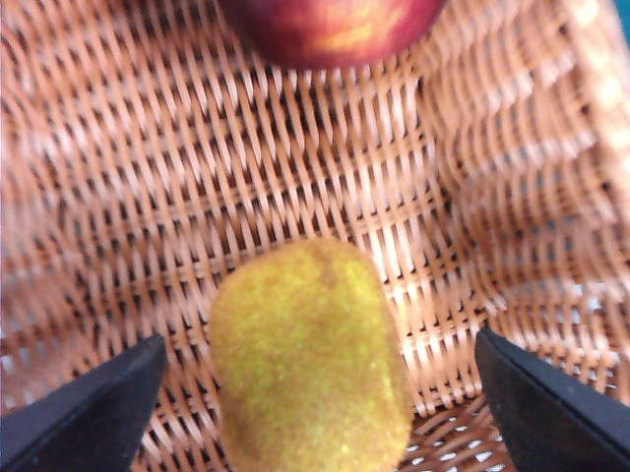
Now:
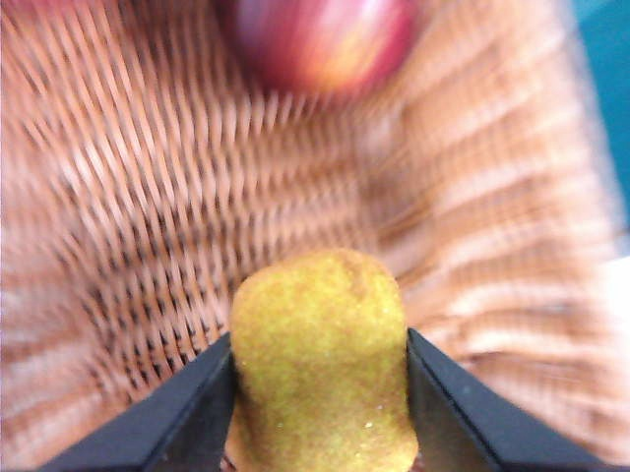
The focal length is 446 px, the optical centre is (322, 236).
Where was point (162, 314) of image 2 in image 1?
[155, 305]
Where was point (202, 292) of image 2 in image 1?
[199, 280]
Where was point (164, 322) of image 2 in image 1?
[157, 314]
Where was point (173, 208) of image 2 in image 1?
[168, 192]
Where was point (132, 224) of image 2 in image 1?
[122, 209]
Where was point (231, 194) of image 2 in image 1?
[232, 175]
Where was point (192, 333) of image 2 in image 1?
[189, 327]
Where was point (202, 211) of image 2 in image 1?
[200, 195]
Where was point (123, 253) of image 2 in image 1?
[110, 238]
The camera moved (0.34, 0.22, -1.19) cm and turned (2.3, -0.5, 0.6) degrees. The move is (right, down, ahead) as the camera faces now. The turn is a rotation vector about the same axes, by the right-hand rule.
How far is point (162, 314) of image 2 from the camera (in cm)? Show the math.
In image 1: (155, 305)
Lens distortion: small
With the camera's turn undone = (155, 305) rotated by (-2.3, 0.5, -0.6) degrees = (159, 325)
Parallax in y = 325 - 314 = 11 px
Pixels from centre = 325 - 236 = 89 px
Depth = (focal length × move down - pixels from centre × move ahead) / parallax = (446 × 0.22 - 89 × (-1.19)) / 11 = (98.12 - (-105.91)) / 11 = 204.03 / 11 = 18.5 cm
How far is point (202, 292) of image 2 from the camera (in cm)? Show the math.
In image 1: (199, 280)
Lens distortion: small
With the camera's turn undone = (199, 280) rotated by (-2.3, 0.5, -0.6) degrees = (203, 299)
Parallax in y = 299 - 292 = 7 px, too small to triangulate
Depth by eye ≈ 18.1 cm
